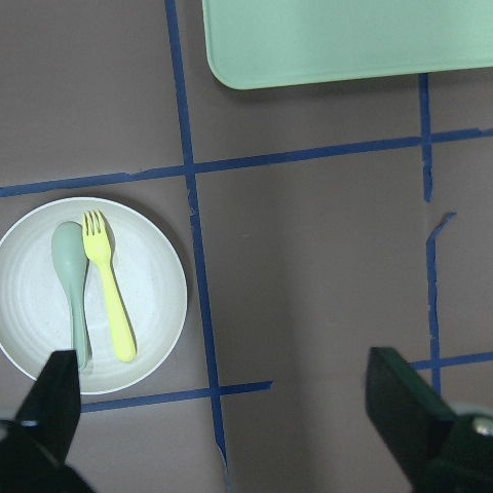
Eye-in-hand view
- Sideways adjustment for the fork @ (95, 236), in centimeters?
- left: 10.8 centimeters
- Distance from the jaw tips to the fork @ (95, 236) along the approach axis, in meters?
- roughly 0.309 meters
